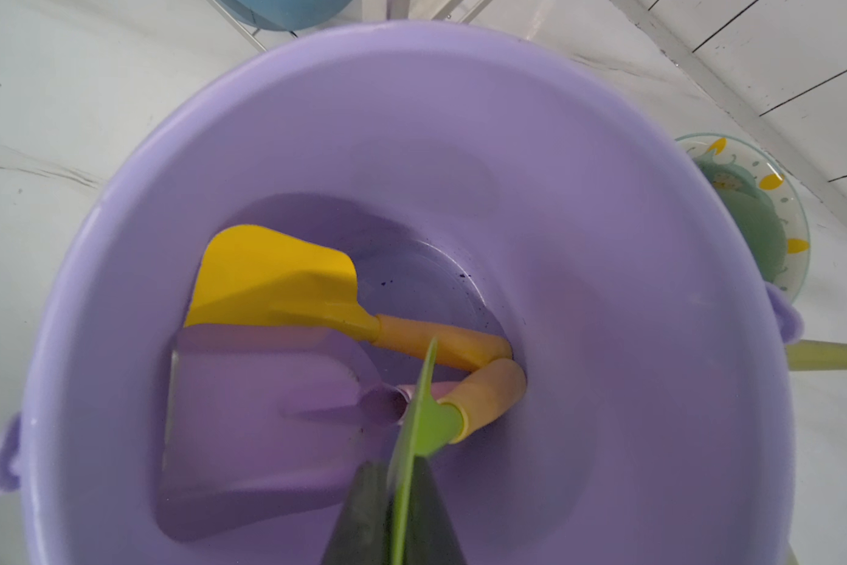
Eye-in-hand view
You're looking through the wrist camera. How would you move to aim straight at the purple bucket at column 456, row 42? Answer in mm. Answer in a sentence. Lining the jaws up with the purple bucket at column 456, row 42 requires a translation of 16mm right and 85mm up.
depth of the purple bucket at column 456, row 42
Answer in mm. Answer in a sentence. The distance from the camera to the purple bucket at column 456, row 42 is 110mm.
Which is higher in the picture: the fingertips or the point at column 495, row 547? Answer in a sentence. The fingertips are higher in the picture.
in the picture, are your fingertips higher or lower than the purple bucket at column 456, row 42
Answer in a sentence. In the picture, the fingertips appear lower than the purple bucket at column 456, row 42.
